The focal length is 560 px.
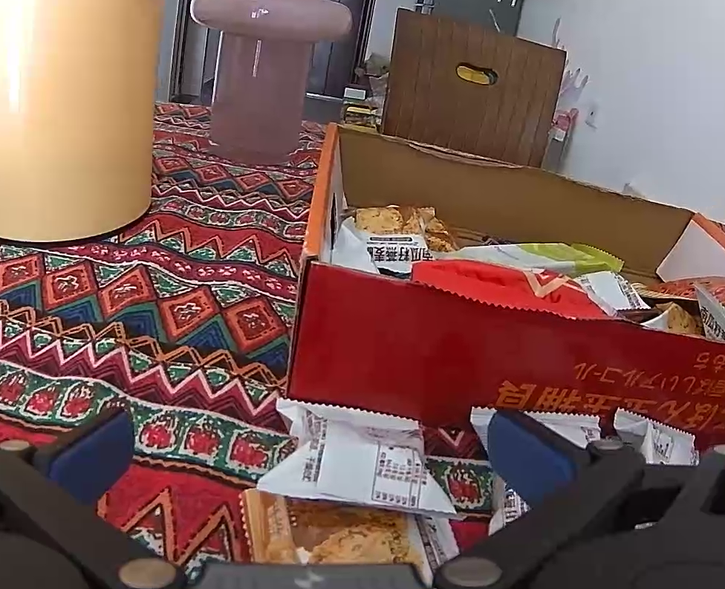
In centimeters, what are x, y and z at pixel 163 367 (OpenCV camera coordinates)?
(-8.9, 3.3, 23.8)

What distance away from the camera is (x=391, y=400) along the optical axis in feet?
0.757

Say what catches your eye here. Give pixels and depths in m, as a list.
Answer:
- red cardboard box (469, 353): 0.216 m
- tall yellow thermos jug (60, 41): 0.249 m
- pink vase (268, 56): 0.455 m
- biscuit packet (335, 535): 0.155 m

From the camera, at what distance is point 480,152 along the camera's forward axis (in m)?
1.217

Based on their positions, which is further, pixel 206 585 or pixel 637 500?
pixel 637 500

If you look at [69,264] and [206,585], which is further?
[69,264]

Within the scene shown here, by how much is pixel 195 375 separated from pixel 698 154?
1.428 m

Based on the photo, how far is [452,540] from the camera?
7.21 inches

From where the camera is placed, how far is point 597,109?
5.986 feet

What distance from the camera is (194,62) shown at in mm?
3466

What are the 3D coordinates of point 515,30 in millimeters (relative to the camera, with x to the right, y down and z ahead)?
(888, -1469, 2800)

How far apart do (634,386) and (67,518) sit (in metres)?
0.230

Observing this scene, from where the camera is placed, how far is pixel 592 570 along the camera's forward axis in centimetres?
5.8

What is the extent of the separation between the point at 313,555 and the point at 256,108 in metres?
0.421

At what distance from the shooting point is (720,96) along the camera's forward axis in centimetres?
112.5

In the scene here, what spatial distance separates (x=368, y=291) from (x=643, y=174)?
158.5 centimetres

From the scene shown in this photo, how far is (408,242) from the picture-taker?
0.333 m

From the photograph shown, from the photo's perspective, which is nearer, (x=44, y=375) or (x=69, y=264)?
(x=44, y=375)
